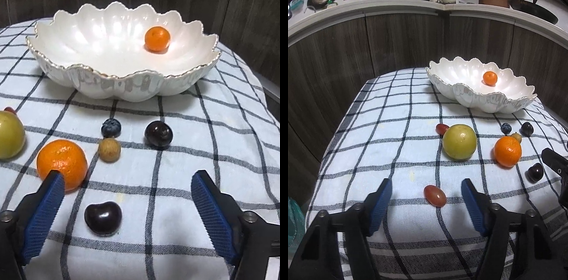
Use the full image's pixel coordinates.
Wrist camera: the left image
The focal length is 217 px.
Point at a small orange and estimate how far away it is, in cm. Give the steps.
Pixel: (158, 40)
Endpoints: (144, 39), (170, 40)
Size in pixels = √((170 − 144)² + (40 − 39)²) = 26 px
Real size ≈ 4.5 cm
Distance from the camera = focal length × real size ÷ size in pixels = 217 × 4.5 ÷ 26 = 37.6 cm
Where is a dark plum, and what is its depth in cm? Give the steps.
Pixel: (158, 135)
Endpoints: (146, 127), (170, 142)
Size in pixels = √((170 − 146)² + (142 − 127)²) = 28 px
Real size ≈ 2.9 cm
Distance from the camera = focal length × real size ÷ size in pixels = 217 × 2.9 ÷ 28 = 22.5 cm
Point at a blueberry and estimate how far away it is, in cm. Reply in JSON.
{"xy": [111, 127], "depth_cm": 22.5}
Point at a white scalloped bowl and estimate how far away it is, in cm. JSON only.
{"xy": [124, 82], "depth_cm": 21.0}
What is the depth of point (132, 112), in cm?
26.4
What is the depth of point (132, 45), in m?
0.391
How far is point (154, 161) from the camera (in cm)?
20.9
